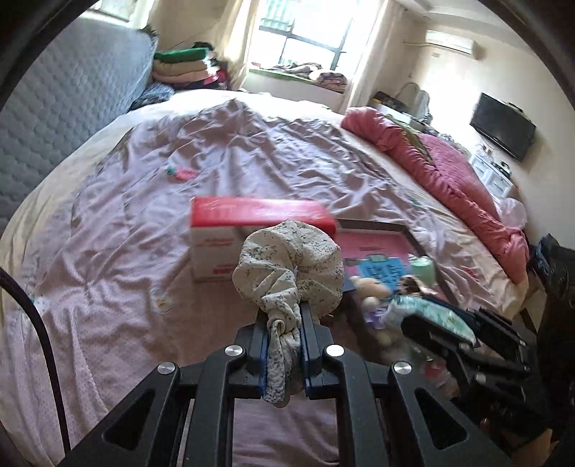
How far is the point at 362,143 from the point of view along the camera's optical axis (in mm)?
973

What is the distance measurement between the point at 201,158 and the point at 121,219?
256mm

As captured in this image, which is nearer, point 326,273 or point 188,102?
point 326,273

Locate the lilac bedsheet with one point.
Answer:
(144, 234)

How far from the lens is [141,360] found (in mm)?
163

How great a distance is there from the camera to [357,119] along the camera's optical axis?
3.345 feet

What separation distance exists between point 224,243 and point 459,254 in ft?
1.917

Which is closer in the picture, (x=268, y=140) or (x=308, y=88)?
(x=268, y=140)

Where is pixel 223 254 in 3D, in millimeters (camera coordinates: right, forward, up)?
(-68, 235, -3)

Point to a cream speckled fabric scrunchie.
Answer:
(288, 266)

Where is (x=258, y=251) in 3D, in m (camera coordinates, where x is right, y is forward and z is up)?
(-0.015, 0.120, 0.000)

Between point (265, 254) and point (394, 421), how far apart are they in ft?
0.325

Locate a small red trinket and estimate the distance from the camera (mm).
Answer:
(180,172), 405 mm

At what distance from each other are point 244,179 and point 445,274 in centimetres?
46.6

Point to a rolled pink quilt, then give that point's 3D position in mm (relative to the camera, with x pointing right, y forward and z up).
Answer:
(449, 172), at (759, 763, 362)

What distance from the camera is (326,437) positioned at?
155 mm

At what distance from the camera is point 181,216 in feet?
1.056

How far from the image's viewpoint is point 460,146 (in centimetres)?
172.8

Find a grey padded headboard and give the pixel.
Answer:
(54, 108)

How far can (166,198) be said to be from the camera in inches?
13.48

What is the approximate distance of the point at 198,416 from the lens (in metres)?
0.046

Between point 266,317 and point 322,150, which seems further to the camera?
point 322,150
